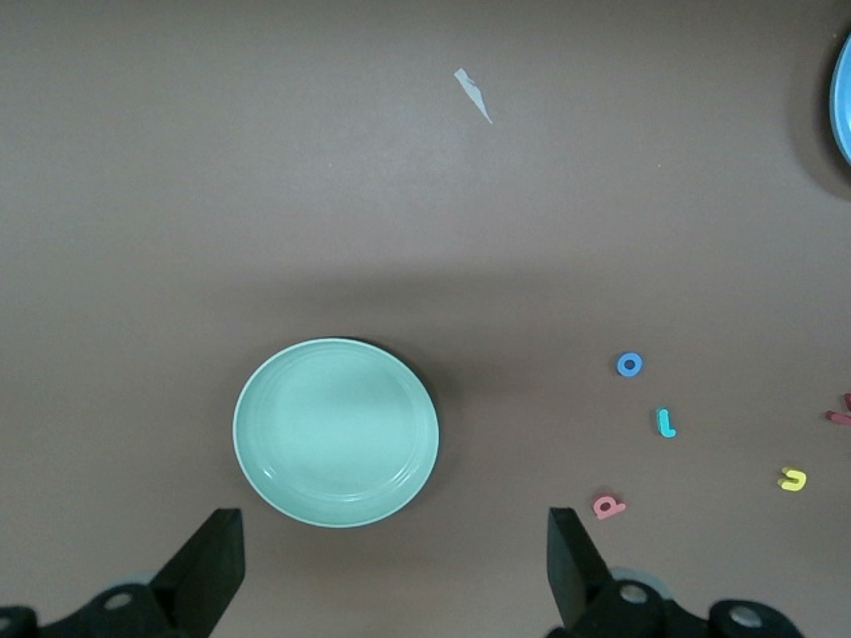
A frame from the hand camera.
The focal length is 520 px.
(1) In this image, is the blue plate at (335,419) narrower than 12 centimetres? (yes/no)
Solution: No.
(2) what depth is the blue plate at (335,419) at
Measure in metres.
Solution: Maybe 0.513 metres.
